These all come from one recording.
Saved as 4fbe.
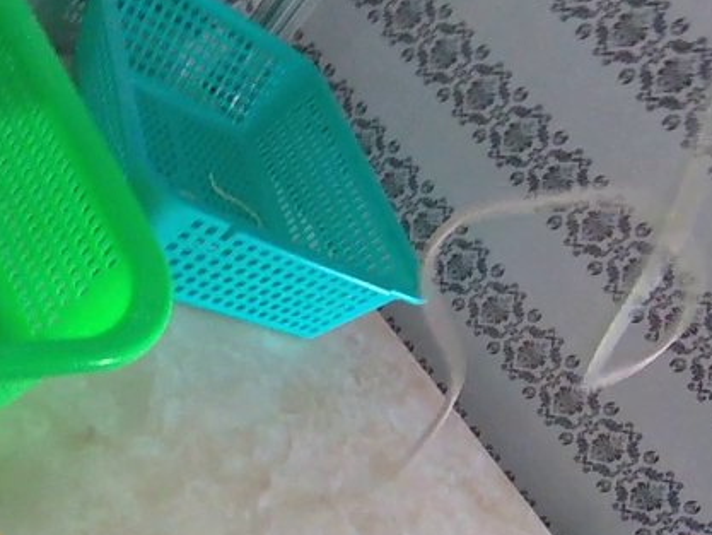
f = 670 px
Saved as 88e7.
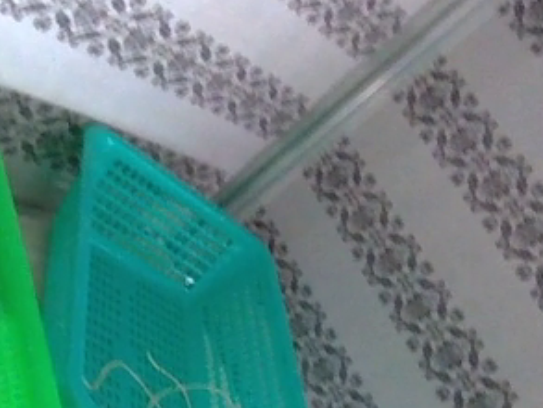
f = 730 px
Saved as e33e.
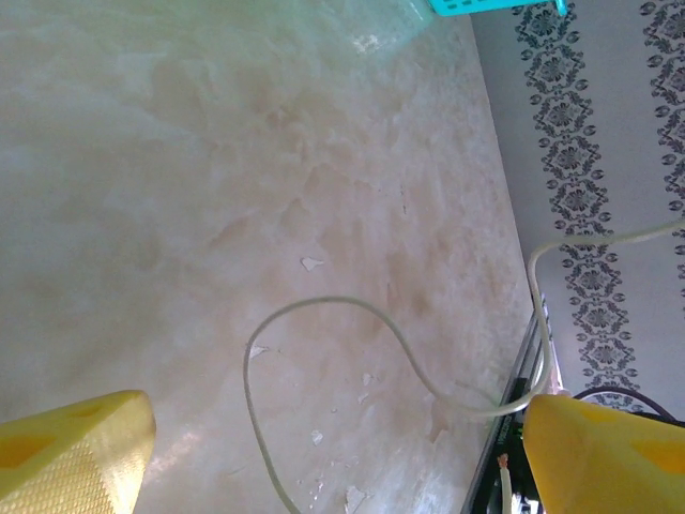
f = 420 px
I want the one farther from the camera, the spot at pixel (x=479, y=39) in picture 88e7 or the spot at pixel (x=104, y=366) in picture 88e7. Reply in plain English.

My answer is the spot at pixel (x=479, y=39) in picture 88e7.

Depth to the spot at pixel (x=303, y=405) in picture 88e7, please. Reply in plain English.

659mm or so.

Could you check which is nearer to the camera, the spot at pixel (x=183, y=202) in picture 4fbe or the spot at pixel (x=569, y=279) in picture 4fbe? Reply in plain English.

The spot at pixel (x=183, y=202) in picture 4fbe is the nearer one.

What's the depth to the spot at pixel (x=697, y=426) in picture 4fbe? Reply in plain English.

Around 631mm.

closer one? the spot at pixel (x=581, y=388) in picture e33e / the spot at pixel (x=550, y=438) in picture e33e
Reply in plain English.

The spot at pixel (x=550, y=438) in picture e33e.

